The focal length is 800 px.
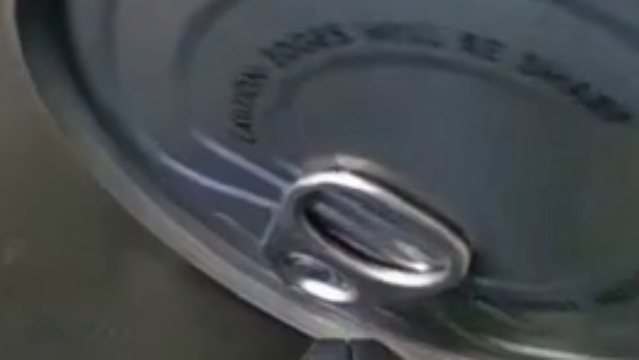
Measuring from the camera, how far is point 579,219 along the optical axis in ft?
0.280

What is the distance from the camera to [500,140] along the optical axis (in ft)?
0.267

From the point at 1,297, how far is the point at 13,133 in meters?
0.026

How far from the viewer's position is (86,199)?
0.114 metres

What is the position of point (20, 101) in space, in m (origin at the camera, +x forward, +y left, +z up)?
(0.120, 0.046, 0.012)

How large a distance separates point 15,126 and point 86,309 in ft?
0.103

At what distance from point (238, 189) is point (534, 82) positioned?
41 mm

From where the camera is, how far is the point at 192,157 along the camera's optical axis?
0.100m

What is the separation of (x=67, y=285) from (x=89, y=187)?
1.5 cm

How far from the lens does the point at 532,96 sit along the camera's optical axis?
7.6cm

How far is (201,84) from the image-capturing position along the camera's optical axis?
90 millimetres

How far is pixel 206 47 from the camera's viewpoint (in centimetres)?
8.6

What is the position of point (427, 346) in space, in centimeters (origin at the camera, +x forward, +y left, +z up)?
(10.6, -1.4, -2.2)

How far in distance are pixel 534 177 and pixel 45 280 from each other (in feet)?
0.220

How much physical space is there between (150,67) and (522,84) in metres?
0.041

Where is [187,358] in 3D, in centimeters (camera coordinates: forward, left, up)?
(10.5, 1.8, -2.4)

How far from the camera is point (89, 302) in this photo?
0.108m

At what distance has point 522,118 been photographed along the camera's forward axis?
0.258 ft
